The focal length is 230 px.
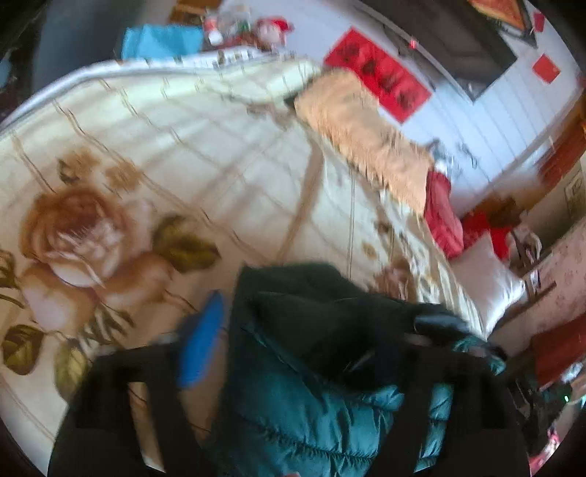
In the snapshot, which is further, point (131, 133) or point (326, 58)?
point (326, 58)

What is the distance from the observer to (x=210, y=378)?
15.9 centimetres

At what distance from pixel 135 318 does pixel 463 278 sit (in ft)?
3.561

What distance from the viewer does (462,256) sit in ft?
2.776

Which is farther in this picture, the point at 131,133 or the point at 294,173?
the point at 294,173

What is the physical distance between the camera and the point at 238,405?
14.0 cm

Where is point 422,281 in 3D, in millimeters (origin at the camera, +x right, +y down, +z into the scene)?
(310, 97, 457)

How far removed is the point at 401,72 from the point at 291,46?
52.6 centimetres

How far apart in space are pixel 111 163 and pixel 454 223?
1.137m

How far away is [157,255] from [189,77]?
42.2 centimetres

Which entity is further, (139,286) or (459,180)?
(459,180)

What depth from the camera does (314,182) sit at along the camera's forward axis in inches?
15.52

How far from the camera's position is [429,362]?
0.060m

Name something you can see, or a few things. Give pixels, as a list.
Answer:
- jacket (322,389)

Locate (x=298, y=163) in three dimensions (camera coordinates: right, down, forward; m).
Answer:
(0.017, -0.150, 0.425)

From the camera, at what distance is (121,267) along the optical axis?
165 mm

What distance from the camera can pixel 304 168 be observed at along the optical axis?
0.422 metres

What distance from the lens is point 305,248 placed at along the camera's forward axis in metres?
0.300
